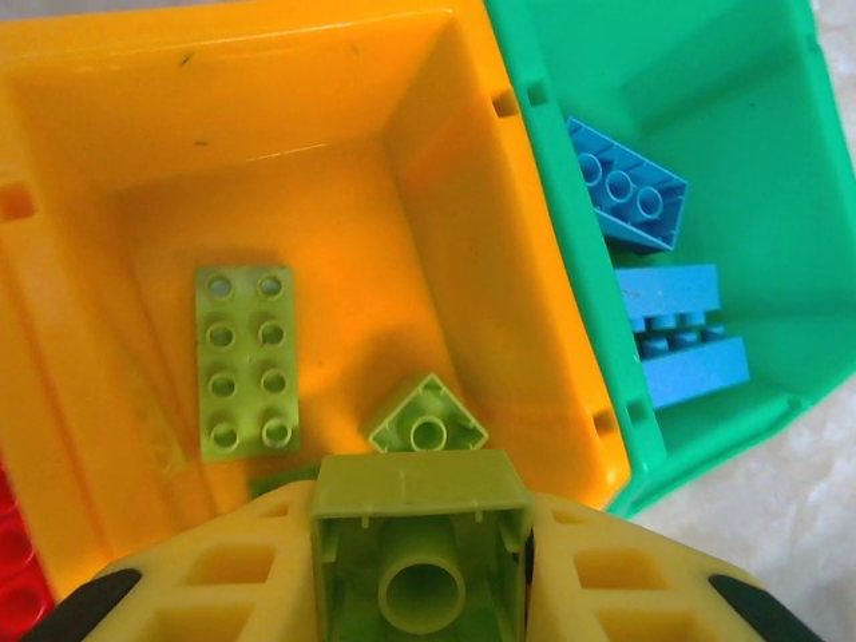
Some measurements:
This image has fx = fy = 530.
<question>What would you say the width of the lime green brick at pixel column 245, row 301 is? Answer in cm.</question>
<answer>3.0cm</answer>
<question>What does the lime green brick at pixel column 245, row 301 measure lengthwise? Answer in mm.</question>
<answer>63mm</answer>
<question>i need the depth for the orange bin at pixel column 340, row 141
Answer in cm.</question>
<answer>19.2cm</answer>
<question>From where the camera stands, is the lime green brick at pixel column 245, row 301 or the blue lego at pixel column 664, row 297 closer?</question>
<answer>the lime green brick</answer>
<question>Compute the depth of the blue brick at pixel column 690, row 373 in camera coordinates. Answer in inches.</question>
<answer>8.1in</answer>
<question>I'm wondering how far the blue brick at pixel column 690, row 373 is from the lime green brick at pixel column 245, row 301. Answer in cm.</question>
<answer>17.0cm</answer>
